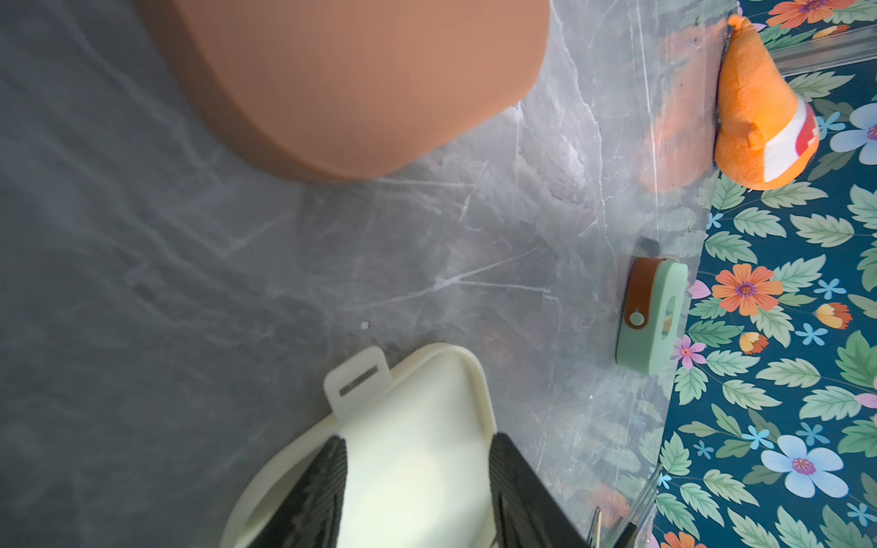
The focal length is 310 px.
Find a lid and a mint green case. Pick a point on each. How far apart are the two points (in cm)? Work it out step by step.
Lid: pixel (412, 419), depth: about 13.0 cm
Mint green case: pixel (644, 350), depth: about 28.6 cm
Difference in the image plane: about 21.2 cm
Depth difference = 28.6 - 13.0 = 15.6 cm
Total distance = sqrt(difference in the image plane^2 + depth difference^2) = sqrt(21.2^2 + 15.6^2) = 26.3 cm
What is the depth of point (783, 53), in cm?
52.1
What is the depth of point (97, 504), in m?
0.066
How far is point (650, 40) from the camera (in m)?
0.234
